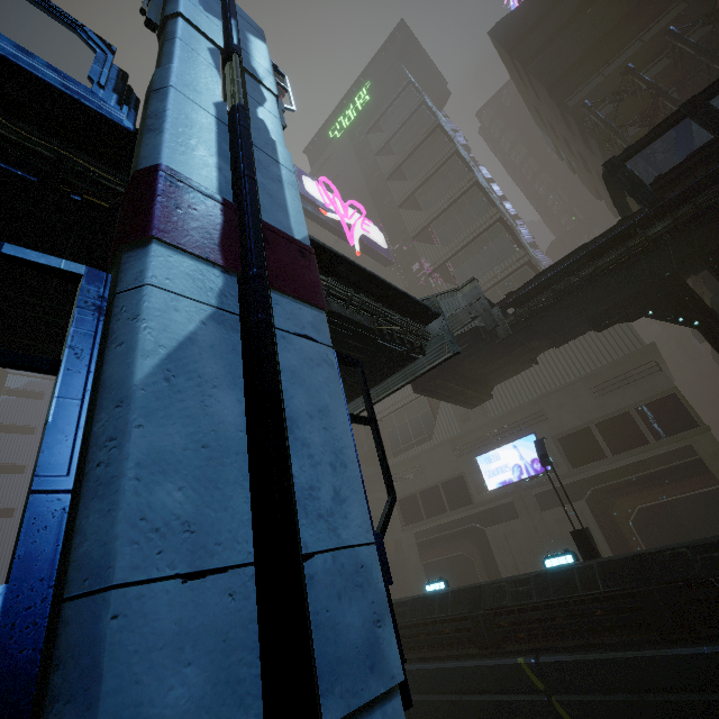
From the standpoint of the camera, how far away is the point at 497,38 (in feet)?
112

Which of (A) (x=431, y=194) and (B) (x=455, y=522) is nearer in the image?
(B) (x=455, y=522)

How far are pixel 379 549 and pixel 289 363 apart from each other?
6.44 feet

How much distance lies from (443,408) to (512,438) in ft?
22.9

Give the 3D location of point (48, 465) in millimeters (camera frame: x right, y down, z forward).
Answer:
(-1759, 601, 2035)

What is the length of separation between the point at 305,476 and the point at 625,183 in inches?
676

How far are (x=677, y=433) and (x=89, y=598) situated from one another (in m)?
29.4

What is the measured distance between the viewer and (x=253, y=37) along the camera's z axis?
798cm

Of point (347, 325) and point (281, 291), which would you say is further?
point (347, 325)

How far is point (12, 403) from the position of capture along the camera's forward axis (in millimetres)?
55219

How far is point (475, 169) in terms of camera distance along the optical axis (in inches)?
1871

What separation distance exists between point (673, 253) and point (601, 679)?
48.2 feet

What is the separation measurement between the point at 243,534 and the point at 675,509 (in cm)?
2828

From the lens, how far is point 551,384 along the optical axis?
27.8m

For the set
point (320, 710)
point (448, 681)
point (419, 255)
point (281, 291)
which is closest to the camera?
point (320, 710)

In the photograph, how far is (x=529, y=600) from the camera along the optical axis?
42.3 ft

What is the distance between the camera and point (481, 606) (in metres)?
14.3

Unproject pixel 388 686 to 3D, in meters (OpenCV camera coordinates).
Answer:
(0.20, 2.23, 2.45)

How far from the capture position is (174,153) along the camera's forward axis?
12.5 ft

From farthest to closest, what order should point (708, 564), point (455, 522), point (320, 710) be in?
point (455, 522)
point (708, 564)
point (320, 710)

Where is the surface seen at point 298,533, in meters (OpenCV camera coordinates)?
(-0.44, 1.25, 2.59)

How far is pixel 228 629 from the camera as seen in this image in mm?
1975
